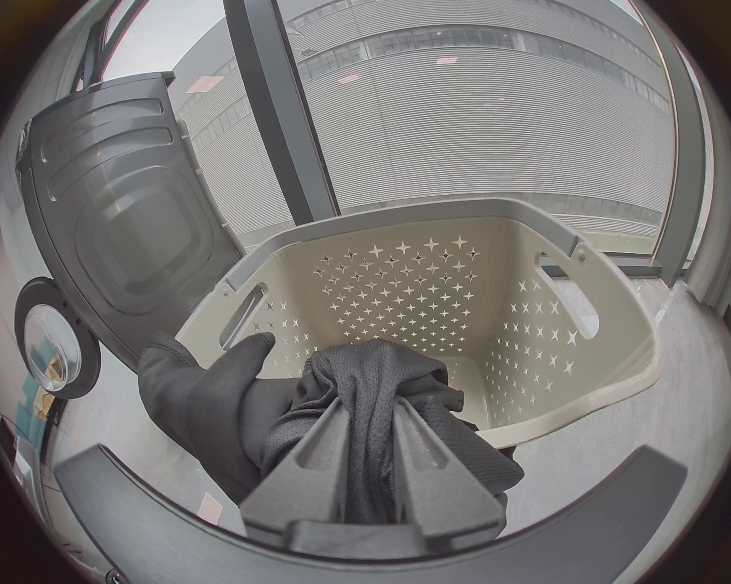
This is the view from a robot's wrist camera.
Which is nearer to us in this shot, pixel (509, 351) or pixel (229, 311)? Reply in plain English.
Going with pixel (229, 311).

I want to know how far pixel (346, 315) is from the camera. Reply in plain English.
0.347 metres.

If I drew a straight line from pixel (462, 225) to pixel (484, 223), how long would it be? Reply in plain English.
Around 0.029 metres, point to point.

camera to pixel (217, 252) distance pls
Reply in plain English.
About 0.384 metres.

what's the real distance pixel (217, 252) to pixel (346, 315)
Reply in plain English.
Close to 0.335 metres.

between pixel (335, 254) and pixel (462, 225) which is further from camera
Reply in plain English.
pixel (335, 254)

